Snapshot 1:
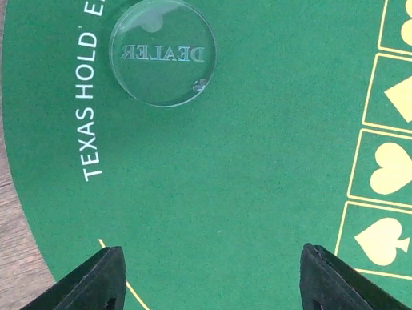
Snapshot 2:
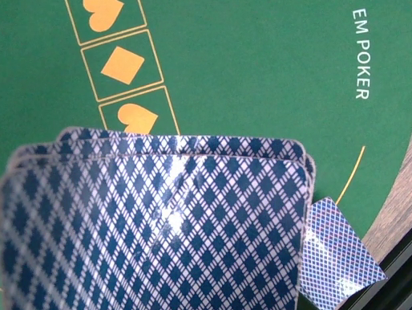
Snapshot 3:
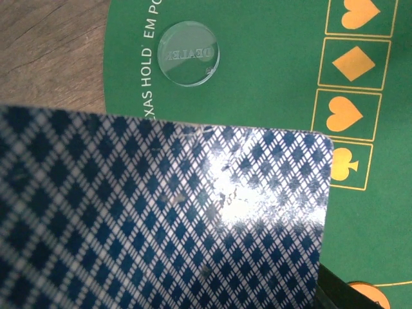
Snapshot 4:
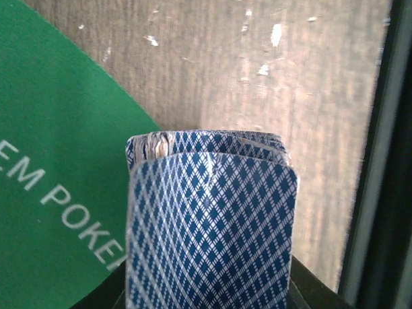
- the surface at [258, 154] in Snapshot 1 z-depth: 18.9 cm.
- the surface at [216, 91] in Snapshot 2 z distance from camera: 25.3 cm.
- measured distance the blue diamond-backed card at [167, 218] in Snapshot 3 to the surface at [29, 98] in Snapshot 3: 32.0 cm.
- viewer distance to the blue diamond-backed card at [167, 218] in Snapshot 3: 4.9 cm.
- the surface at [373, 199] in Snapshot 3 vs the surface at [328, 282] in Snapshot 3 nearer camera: The surface at [328, 282] in Snapshot 3.
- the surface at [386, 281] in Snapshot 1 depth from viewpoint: 19.7 cm.
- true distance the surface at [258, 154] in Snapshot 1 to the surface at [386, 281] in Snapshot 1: 11.7 cm.
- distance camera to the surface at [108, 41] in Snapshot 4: 9.8 cm.
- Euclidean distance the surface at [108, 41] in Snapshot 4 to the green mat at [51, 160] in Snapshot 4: 5.0 cm.
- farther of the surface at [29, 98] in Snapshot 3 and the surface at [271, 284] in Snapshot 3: The surface at [29, 98] in Snapshot 3.
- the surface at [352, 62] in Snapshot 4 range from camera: 11.8 cm.
